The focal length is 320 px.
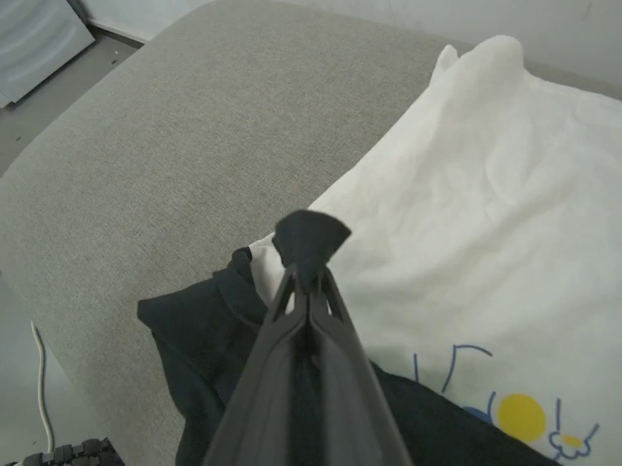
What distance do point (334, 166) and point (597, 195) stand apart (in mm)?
185

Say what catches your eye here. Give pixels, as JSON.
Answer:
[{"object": "black sleeve", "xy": [310, 236]}]

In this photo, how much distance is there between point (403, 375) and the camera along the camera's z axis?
0.598 feet

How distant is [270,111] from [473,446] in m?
0.298

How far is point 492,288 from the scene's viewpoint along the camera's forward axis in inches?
7.54

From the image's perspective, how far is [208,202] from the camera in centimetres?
26.9

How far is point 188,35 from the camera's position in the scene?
443 millimetres

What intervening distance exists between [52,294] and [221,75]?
28.4 centimetres

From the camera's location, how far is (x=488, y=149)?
0.805 ft

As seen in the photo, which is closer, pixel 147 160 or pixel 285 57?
pixel 147 160

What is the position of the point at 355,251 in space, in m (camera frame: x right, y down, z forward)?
(0.030, 0.012, 0.216)

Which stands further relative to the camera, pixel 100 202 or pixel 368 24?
pixel 368 24

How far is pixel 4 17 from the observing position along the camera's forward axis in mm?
1029

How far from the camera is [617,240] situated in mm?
194

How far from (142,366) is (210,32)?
427 mm

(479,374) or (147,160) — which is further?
(147,160)

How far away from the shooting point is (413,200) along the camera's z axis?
0.225m

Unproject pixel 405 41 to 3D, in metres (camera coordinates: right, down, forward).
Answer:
(0.104, -0.211, 0.346)
